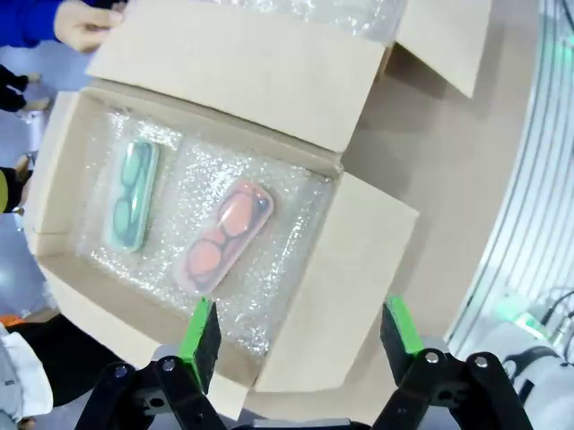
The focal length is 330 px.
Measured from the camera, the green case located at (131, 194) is 0.43 metres away.
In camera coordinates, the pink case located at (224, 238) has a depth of 0.43 metres.
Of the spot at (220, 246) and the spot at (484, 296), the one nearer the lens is the spot at (220, 246).
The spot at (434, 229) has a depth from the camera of 0.38 metres.
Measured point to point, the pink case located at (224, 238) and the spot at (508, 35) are 0.53 metres apart.
